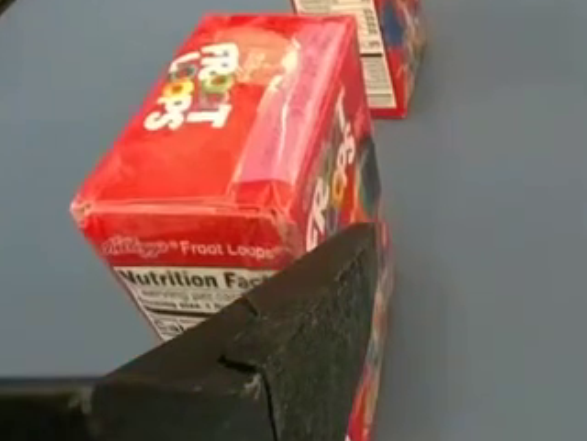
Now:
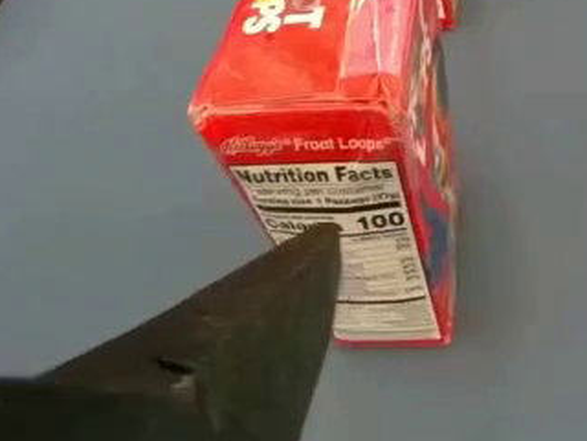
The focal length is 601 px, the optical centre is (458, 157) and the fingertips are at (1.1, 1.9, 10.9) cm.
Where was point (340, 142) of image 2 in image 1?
[228, 248]
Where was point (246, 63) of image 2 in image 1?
[140, 160]
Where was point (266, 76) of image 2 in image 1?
[158, 175]
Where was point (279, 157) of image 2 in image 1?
[165, 259]
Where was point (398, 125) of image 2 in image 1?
[287, 235]
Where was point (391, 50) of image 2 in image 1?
[292, 155]
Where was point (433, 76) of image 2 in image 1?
[356, 174]
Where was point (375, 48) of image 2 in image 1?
[273, 153]
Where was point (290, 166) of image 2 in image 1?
[176, 269]
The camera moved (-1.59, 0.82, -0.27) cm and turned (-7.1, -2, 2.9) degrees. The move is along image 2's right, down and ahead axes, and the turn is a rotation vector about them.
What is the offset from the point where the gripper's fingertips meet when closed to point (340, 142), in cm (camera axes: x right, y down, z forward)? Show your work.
Match in image 1: (228, 248)
Lens distortion: small
Without the rotation = (228, 248) rotated by (7.1, 2, -2.9) degrees = (257, 183)
Disparity in x = 257 − 340 = -83 px
Pixels from centre = 257 − 458 = -201 px
Depth = (focal length × move right − pixels from centre × move ahead) / disparity = (601 × (-1.59) − (-201) × (-0.27)) / (-83) = (-955.59 − 54.27) / (-83) = -1009.86 / (-83) = 12.2 cm
Right of the camera = (x − centre x) × depth / focal length = (340 − 458) × 12.2 / 601 = -2.4 cm
Down from the camera = (y − centre y) × depth / focal length = (142 − 157) × 12.2 / 601 = -0.3 cm
Offset = (right, down, depth) − fingertips = (-2.4, -0.3, 12.2) − (1.1, 1.9, 10.9) = (-3.5, -2.2, 1.3) cm
Would the fingertips close on that exact spot? no
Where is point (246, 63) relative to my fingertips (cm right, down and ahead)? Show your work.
Match in image 1: (140, 160)
Lens distortion: small
Without the rotation = (140, 160) rotated by (7.1, 2, -2.9) degrees = (163, 101)
Disparity in x = 163 − 246 = -83 px
Pixels from centre = 163 − 458 = -295 px
Depth = (focal length × move right − pixels from centre × move ahead) / disparity = (601 × (-1.59) − (-295) × (-0.27)) / (-83) = (-955.59 − 79.65) / (-83) = -1035.24 / (-83) = 12.5 cm
Right of the camera = (x − centre x) × depth / focal length = (246 − 458) × 12.5 / 601 = -4.4 cm
Down from the camera = (y − centre y) × depth / focal length = (63 − 157) × 12.5 / 601 = -2.0 cm
Offset = (right, down, depth) − fingertips = (-4.4, -2.0, 12.5) − (1.1, 1.9, 10.9) = (-5.5, -3.9, 1.6) cm
Would the fingertips close on that exact spot? no
